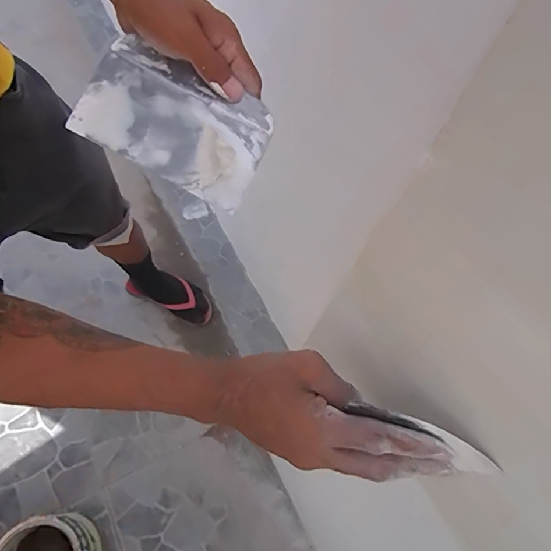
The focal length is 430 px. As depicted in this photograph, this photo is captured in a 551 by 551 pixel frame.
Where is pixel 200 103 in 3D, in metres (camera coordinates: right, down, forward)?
(-0.060, -0.136, 0.332)

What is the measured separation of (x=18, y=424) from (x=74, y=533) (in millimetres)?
341

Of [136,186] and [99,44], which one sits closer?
[136,186]

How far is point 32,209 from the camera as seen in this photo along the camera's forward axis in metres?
0.568

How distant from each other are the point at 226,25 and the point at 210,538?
3.199ft

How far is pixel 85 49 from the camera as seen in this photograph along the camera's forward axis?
1456 millimetres

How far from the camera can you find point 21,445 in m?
0.969

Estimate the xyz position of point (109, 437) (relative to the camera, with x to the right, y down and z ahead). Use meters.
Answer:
(-0.387, 0.375, 0.991)

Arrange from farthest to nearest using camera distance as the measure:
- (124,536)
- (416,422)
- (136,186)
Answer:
(136,186) → (124,536) → (416,422)

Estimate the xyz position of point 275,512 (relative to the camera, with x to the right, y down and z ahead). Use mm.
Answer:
(-1, 524, 963)

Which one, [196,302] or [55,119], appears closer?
[55,119]

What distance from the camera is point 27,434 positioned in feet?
3.207

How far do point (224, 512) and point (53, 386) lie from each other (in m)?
0.792

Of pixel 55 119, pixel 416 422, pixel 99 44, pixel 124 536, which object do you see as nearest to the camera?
pixel 416 422

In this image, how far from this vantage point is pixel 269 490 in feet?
3.226

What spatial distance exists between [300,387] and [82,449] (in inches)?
34.65

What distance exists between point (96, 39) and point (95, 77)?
145.0 centimetres

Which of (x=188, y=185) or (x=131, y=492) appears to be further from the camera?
(x=131, y=492)

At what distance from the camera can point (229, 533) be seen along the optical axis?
933 millimetres

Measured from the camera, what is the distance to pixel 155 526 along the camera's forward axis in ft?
3.041

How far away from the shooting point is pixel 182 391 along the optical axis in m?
0.304

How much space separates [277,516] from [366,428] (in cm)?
81.1

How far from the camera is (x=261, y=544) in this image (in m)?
0.924
